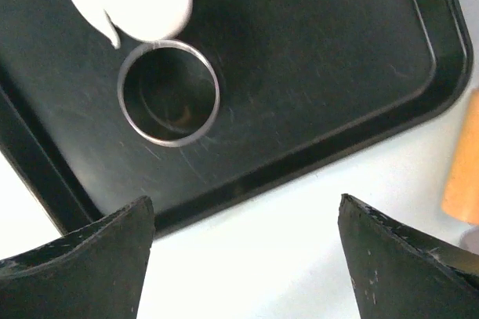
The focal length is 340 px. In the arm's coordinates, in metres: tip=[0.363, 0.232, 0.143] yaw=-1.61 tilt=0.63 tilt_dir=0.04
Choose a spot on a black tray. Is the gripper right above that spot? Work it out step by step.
Black tray: at (335, 50)
Spot straight below the gripper: (256, 144)
Error right in the image ≈ 0.058 m
Error up in the image ≈ 0.071 m
Image right, in the arm's axes = (cos(yaw), sin(yaw)) = (cos(-1.61), sin(-1.61)) = (-0.039, -0.999)
Image up, in the arm's axes = (-sin(yaw), cos(yaw)) = (0.999, -0.039)
Move = error right * image right + error up * image up = 0.058 * (-0.039, -0.999) + 0.071 * (0.999, -0.039) = (0.069, -0.061) m
New position = tip + move = (0.363, 0.232) + (0.069, -0.061) = (0.432, 0.171) m
Distance to move = sqrt(0.069^2 + (-0.061)^2) = 0.092 m
Lined up (within 0.02 m)? 0.092 >= 0.02, so no
